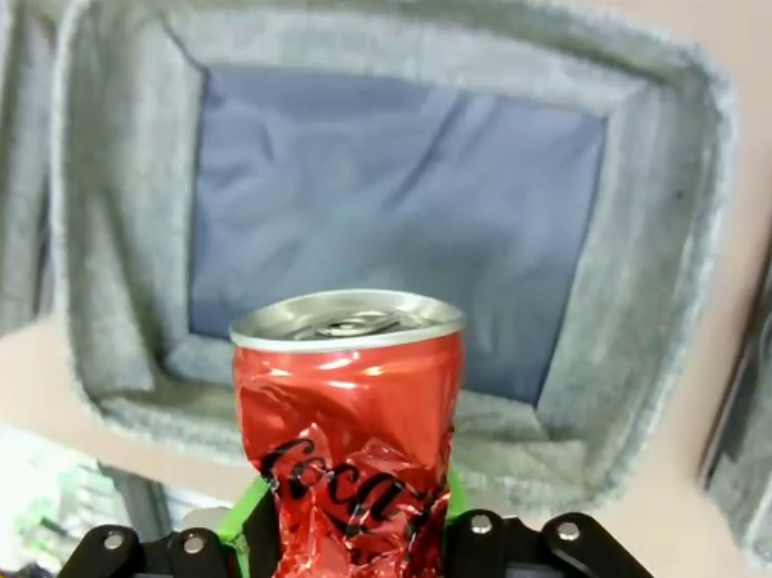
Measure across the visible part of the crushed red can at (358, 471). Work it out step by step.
Actual span ≈ 4.6 cm
Endpoints: (260, 471), (447, 471)
Span in pixels = 447 - 260 = 187 px
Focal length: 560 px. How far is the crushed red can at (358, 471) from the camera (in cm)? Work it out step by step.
Distance = focal length * actual span / span in pixels = 560 * 4.6 / 187 = 13.8 cm
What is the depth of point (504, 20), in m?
0.203
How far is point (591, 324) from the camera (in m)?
0.275
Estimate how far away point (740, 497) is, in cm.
23.6
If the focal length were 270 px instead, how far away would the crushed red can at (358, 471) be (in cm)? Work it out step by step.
Distance = focal length * actual span / span in pixels = 270 * 4.6 / 187 = 6.6 cm
